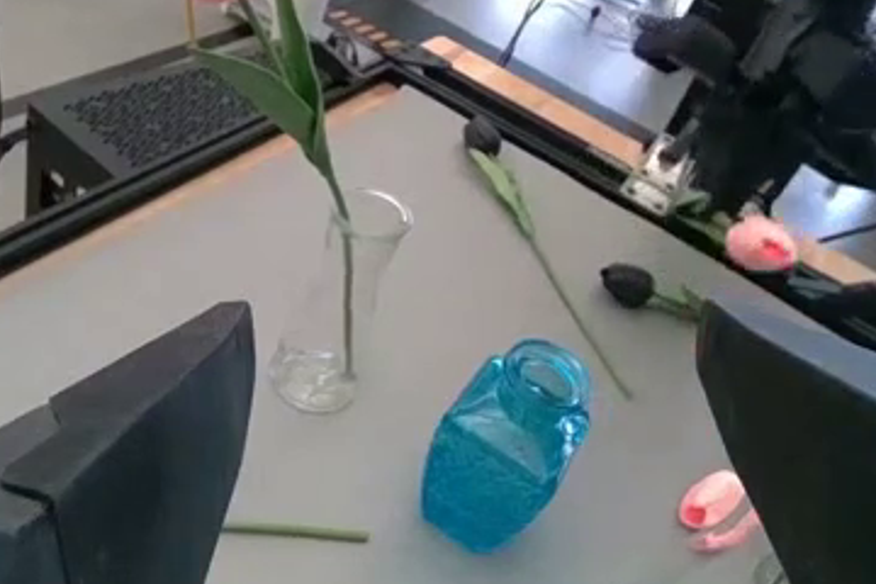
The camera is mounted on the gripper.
Q: In the real world, how wide is the blue vase at (517, 422) in m? Roughly is fine. Reply in plain English.
A: I'd say 0.07 m.
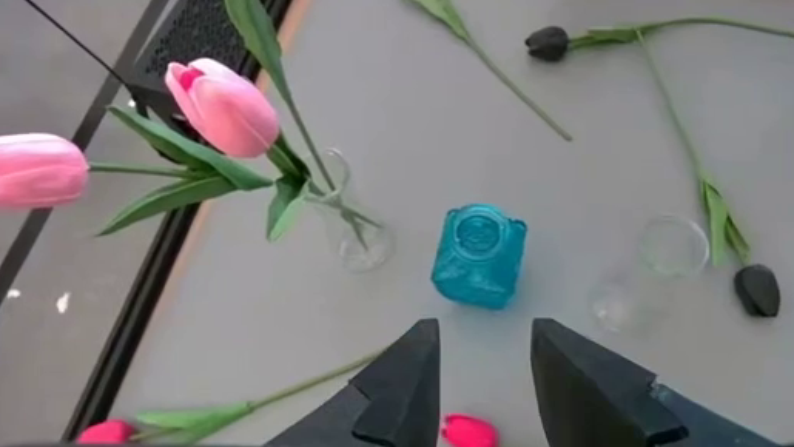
Q: In the real world, how wide is the pink tulip at (225, 107) in m? Roughly is fine. Reply in plain English.
A: I'd say 0.03 m.
